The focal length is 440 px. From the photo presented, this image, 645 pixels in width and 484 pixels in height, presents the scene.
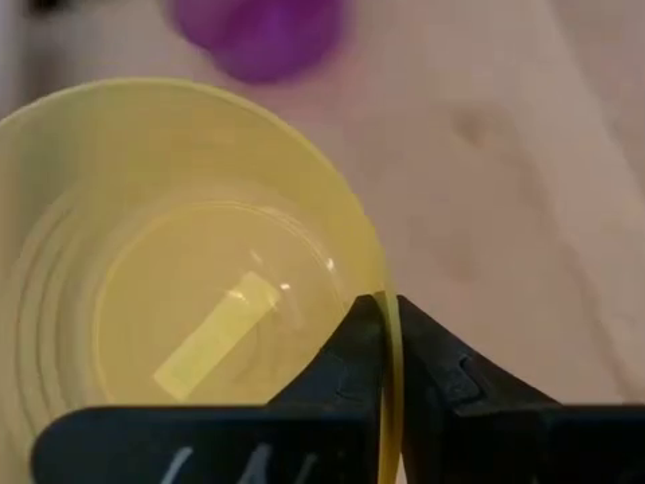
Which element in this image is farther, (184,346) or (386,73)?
(386,73)

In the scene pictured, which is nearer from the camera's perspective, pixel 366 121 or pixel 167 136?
pixel 167 136

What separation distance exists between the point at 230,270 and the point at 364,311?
58mm

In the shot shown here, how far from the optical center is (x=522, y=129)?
0.246 meters

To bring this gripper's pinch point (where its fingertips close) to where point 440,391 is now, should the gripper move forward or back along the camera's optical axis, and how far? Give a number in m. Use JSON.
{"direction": "back", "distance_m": 0.048}

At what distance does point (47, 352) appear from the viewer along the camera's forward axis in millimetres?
140

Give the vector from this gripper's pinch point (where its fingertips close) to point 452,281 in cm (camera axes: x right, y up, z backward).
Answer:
(5.3, -0.1, -11.9)

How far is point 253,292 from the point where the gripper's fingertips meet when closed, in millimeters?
46

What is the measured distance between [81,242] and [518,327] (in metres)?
0.193

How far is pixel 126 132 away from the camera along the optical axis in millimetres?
127

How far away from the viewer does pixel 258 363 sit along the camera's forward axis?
5.20 inches

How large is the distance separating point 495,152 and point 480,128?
1.8cm

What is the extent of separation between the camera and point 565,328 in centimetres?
20.8

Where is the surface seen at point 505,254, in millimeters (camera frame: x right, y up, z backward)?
(97, -7, -226)

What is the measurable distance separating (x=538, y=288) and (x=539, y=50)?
0.493ft

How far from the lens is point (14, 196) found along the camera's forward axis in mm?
132

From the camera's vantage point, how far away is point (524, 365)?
0.206 m

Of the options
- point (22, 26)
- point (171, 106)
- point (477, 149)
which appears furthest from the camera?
point (22, 26)

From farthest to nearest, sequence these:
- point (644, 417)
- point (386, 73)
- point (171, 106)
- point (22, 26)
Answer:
point (22, 26) > point (386, 73) > point (171, 106) > point (644, 417)

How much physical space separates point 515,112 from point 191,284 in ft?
0.693

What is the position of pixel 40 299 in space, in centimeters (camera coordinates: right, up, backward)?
(-8.9, -1.8, -14.1)

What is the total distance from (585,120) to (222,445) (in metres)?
0.273

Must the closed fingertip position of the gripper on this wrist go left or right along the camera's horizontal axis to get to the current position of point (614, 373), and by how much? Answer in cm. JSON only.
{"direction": "right", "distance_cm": 12.2}

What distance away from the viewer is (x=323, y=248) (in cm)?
13.2

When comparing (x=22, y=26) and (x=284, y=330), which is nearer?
(x=284, y=330)

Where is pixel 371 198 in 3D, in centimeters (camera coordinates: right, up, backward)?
(2.9, 2.5, -25.2)

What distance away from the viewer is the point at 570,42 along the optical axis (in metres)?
0.258
